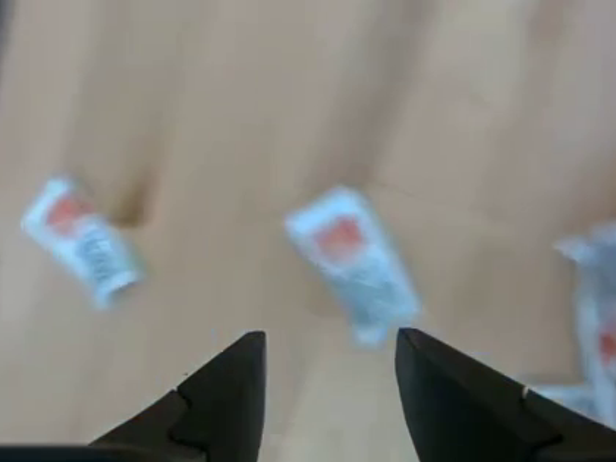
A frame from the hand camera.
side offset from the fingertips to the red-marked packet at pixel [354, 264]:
right 19 millimeters
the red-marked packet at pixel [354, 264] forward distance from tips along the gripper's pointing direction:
94 millimeters
